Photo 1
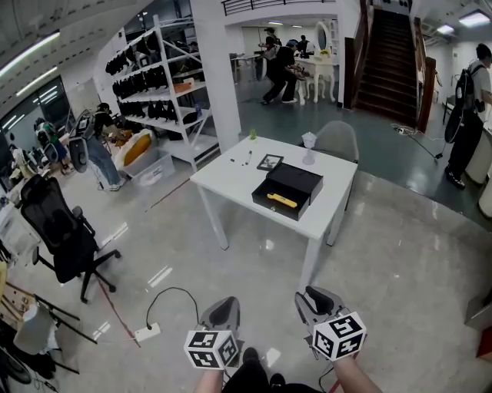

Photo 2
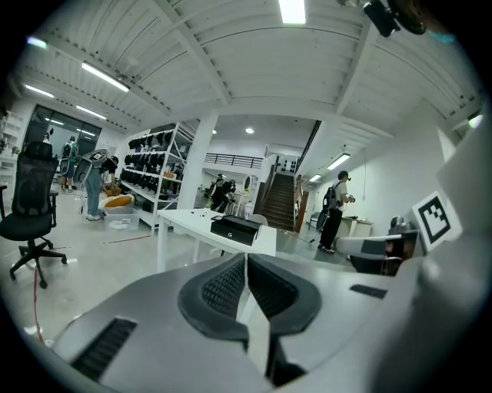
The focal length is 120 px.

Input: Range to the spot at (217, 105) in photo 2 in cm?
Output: about 209 cm
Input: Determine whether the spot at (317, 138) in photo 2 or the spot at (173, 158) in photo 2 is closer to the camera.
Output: the spot at (173, 158) in photo 2
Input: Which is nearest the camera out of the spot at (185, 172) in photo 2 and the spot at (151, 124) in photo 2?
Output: the spot at (185, 172) in photo 2
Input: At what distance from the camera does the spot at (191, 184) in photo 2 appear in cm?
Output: about 211 cm
